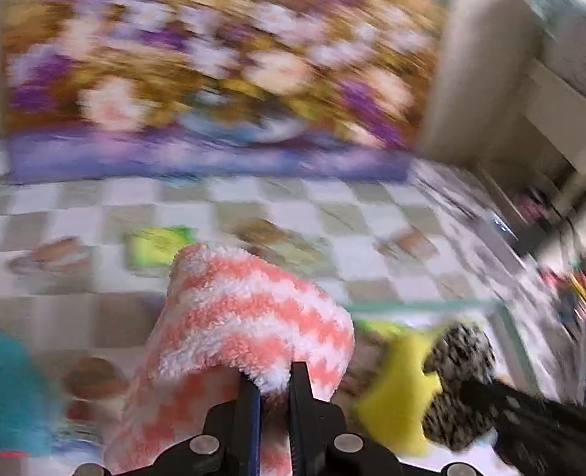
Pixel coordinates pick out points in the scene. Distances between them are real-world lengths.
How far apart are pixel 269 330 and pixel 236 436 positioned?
0.04 meters

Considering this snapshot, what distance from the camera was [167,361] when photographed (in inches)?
4.36

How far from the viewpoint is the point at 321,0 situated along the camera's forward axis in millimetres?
398

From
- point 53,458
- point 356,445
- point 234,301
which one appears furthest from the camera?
point 53,458

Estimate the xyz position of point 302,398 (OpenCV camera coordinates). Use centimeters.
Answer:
(0.3, 4.3, 9.2)

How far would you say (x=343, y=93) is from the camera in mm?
477

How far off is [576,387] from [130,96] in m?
0.72

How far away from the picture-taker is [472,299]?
0.45 m

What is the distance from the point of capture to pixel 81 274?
338mm

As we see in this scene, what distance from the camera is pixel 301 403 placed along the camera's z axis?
0.295 ft

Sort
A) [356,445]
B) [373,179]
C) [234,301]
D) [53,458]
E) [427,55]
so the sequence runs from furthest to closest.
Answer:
[373,179] > [427,55] > [53,458] > [234,301] > [356,445]

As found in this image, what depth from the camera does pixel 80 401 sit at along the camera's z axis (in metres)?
0.26

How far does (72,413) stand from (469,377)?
0.31 m

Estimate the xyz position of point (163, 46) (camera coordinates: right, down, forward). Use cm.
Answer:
(-14.8, -23.2, 37.6)

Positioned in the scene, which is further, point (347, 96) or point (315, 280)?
point (347, 96)

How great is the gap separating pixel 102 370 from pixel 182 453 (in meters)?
0.27

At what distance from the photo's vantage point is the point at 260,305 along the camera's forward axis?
120mm

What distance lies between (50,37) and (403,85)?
1.556 ft

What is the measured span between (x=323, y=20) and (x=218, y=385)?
451 millimetres

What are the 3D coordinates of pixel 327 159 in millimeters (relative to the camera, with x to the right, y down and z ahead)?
(50, -114, 524)

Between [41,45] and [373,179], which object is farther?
[373,179]

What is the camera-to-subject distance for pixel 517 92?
1.998 ft
